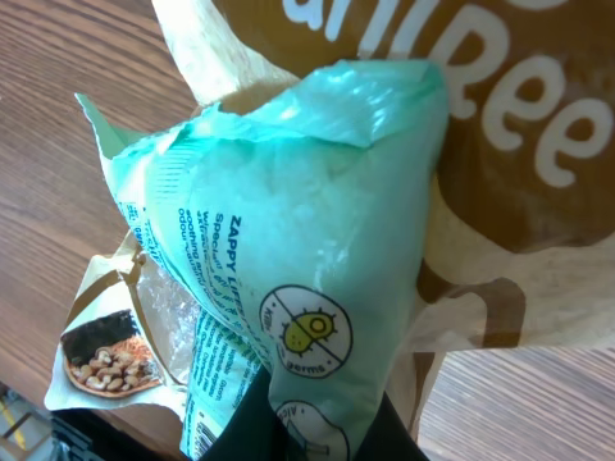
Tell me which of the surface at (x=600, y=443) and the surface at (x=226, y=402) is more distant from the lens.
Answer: surface at (x=600, y=443)
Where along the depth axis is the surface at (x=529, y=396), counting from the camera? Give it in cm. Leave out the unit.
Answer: 20.1
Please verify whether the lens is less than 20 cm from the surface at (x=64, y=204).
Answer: No.
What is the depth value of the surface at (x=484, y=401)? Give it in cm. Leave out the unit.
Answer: 21.4
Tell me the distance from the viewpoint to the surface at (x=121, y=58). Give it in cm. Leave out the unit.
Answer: 21.3
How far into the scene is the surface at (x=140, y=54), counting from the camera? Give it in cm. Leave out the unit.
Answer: 20.7
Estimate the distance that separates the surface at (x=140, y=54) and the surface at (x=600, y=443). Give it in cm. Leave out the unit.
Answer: 29.5
